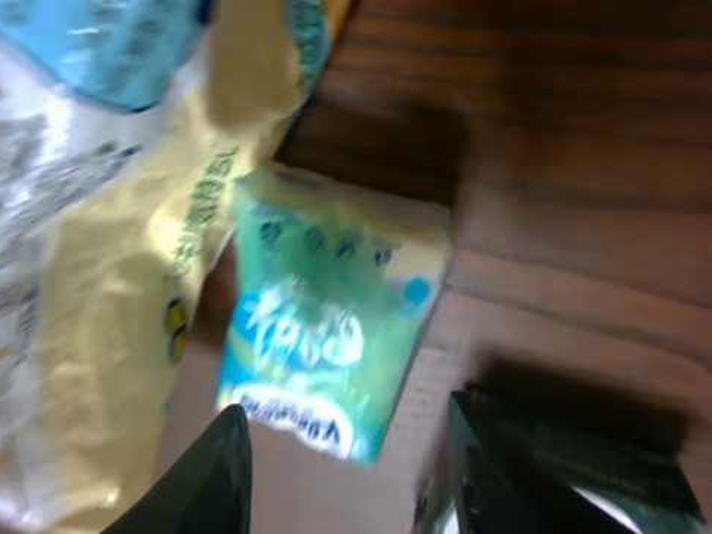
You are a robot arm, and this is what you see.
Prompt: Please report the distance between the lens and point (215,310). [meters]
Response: 0.159 meters

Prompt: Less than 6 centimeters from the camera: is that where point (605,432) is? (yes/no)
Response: No

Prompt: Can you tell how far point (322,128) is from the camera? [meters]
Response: 0.127 meters

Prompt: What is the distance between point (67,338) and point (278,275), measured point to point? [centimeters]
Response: 5.2 centimeters

